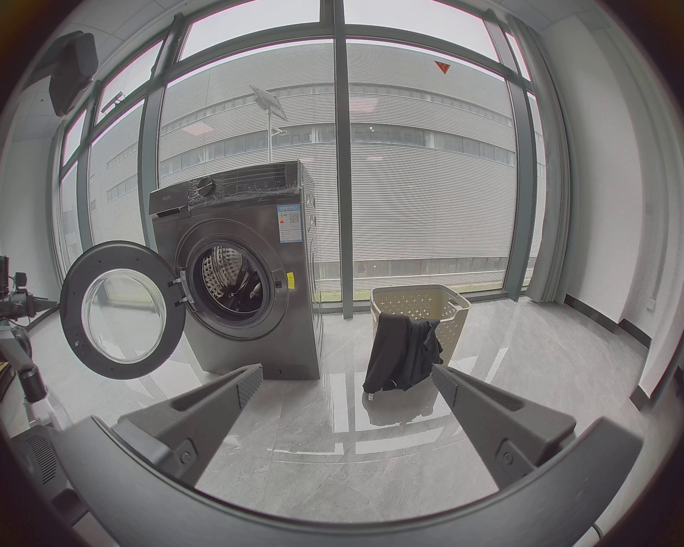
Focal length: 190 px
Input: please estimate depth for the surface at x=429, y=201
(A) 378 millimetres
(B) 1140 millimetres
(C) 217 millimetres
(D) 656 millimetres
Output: B
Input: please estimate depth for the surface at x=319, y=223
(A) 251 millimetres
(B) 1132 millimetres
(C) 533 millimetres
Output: B
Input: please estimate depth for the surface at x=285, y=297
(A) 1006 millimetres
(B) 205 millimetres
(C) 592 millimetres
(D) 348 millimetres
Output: C
